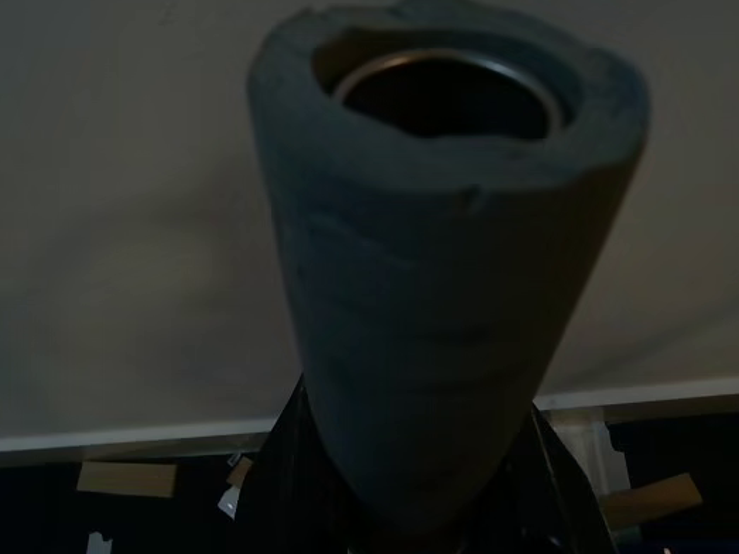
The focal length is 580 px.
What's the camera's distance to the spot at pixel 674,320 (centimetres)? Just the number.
41.3
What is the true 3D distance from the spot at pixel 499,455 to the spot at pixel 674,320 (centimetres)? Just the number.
40.1
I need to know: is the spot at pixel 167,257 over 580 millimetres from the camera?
No
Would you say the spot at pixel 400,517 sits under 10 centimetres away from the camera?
Yes
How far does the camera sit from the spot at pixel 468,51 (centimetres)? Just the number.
6.5
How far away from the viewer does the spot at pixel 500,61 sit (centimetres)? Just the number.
6.4
